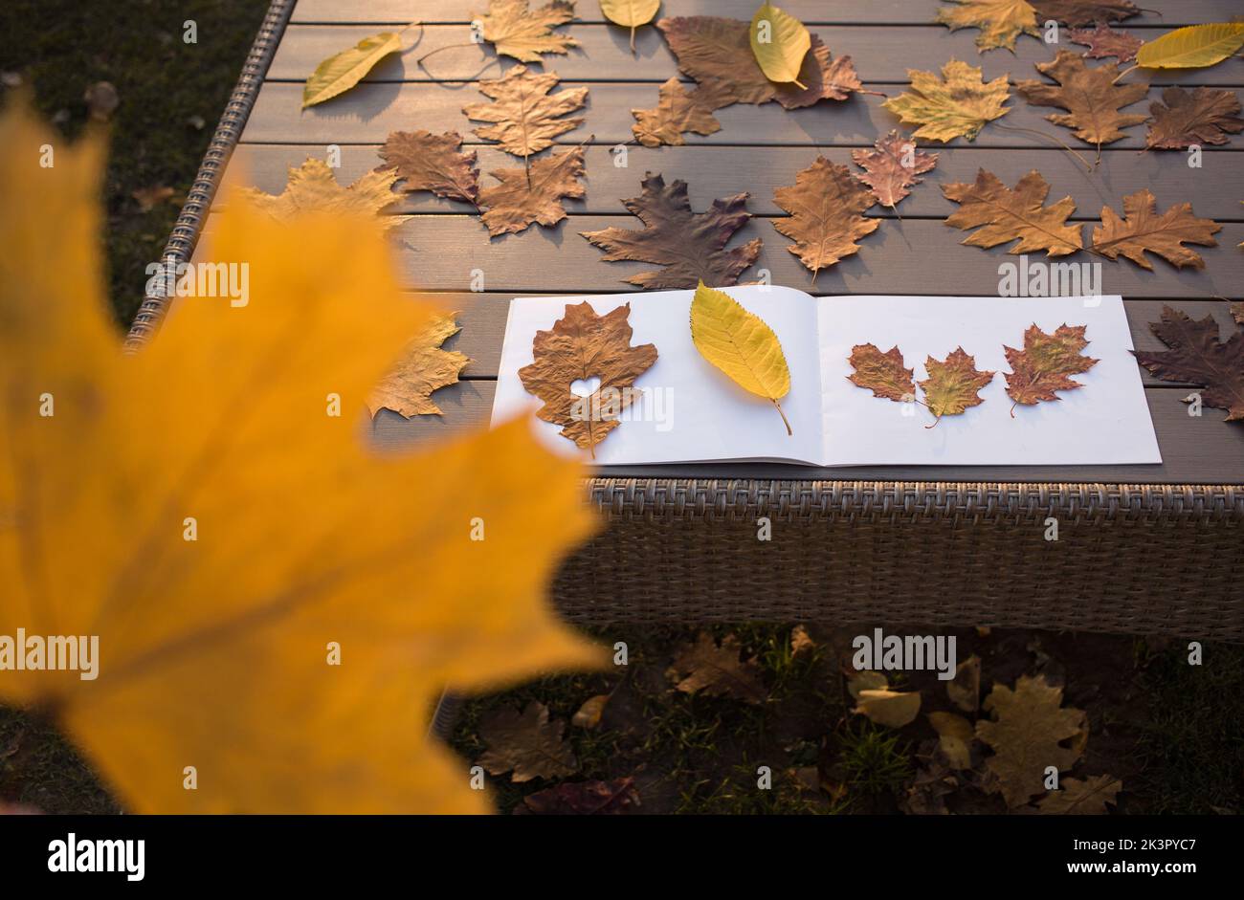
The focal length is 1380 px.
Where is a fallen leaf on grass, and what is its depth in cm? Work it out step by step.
Position in the image: (525, 745)
Endpoints: (479, 729), (577, 762)
Span in the image = sqrt((577 - 479)^2 + (762 - 729)^2) = 103 px
Physical span ≈ 8.8 cm
Distance = focal length * physical span / span in the image = 1380 * 8.8 / 103 = 117.9 cm
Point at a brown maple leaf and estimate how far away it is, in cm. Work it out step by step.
Position in the image: (680, 237)
Endpoints: (581, 231), (759, 246)
Span in the image = sqrt((759 - 581)^2 + (246 - 231)^2) = 179 px
Physical span ≈ 13.0 cm
Distance = focal length * physical span / span in the image = 1380 * 13.0 / 179 = 100.2 cm
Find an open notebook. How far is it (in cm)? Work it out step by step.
Position in the image: (851, 409)
Endpoints: (498, 380), (1144, 399)
Span in the image = sqrt((1144 - 498)^2 + (399 - 380)^2) = 646 px
Physical span ≈ 42.9 cm
Distance = focal length * physical span / span in the image = 1380 * 42.9 / 646 = 91.6 cm
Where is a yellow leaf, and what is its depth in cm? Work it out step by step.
Position in the image: (739, 345)
Endpoints: (696, 289), (790, 432)
Span in the image = sqrt((790 - 696)^2 + (432 - 289)^2) = 171 px
Physical span ≈ 11.3 cm
Distance = focal length * physical span / span in the image = 1380 * 11.3 / 171 = 91.2 cm
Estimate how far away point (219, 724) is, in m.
0.40
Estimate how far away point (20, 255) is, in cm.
39.1
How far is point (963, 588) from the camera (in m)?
0.99
